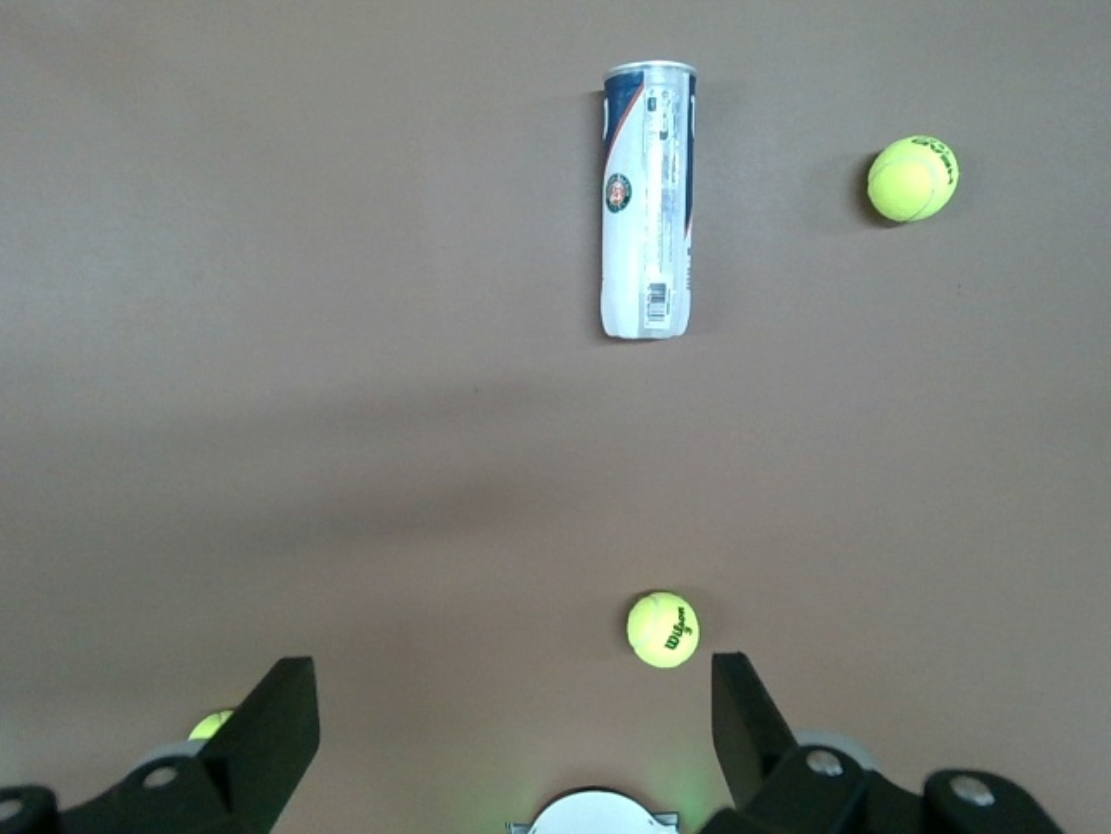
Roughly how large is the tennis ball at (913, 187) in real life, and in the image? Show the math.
Actual span ≈ 6.4 cm
Endpoints: (913, 136), (913, 219)
Span in the image = 219 - 136 = 83 px
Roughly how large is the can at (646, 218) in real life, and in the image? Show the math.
Actual span ≈ 20.9 cm
Endpoints: (643, 338), (650, 62)
Span in the image = √((650 - 643)² + (338 - 62)²) = 276 px
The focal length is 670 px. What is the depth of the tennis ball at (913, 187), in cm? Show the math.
Distance = focal length · actual span / span in the image = 670 · 6.4 / 83 = 51.7 cm
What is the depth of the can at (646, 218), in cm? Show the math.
Distance = focal length · actual span / span in the image = 670 · 20.9 / 276 = 50.7 cm
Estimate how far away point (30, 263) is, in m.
0.609
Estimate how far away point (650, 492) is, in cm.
64.6
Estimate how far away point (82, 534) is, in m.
0.664
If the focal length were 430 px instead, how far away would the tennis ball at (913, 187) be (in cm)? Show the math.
Distance = focal length · actual span / span in the image = 430 · 6.4 / 83 = 33.2 cm
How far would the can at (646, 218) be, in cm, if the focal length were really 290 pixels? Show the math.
Distance = focal length · actual span / span in the image = 290 · 20.9 / 276 = 22.0 cm
